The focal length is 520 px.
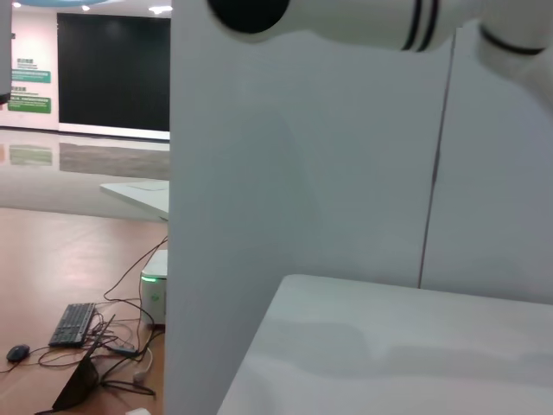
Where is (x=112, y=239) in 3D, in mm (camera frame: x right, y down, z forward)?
(-1016, 186, 3149)

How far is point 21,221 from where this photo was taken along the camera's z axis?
10.896 feet

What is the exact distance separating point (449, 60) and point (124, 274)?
2313 millimetres

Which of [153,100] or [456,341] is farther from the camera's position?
[153,100]

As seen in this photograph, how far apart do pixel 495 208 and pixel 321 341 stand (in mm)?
313

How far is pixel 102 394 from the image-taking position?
1676 millimetres

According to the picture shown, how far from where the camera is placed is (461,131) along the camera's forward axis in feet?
2.163

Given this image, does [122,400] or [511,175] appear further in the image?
[122,400]

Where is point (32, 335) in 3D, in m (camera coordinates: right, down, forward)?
(-0.941, 0.479, 1.991)

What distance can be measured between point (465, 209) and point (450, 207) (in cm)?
1.8

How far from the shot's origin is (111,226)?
338.5 cm

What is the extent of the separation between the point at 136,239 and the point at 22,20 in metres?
3.233

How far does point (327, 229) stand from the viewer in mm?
702

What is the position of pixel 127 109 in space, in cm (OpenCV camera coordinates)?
(-151.0, -97.0, 512.8)

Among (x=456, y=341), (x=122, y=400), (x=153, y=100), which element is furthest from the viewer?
(x=153, y=100)

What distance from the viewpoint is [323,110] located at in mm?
670

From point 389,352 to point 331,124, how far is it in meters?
0.300

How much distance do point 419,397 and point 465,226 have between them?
308mm

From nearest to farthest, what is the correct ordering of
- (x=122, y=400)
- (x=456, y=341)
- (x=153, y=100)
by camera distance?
(x=456, y=341), (x=122, y=400), (x=153, y=100)

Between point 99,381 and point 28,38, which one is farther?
point 28,38

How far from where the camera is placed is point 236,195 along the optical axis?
0.710 metres

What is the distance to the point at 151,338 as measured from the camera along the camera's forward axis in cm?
204.7

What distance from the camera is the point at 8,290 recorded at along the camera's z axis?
7.787 feet
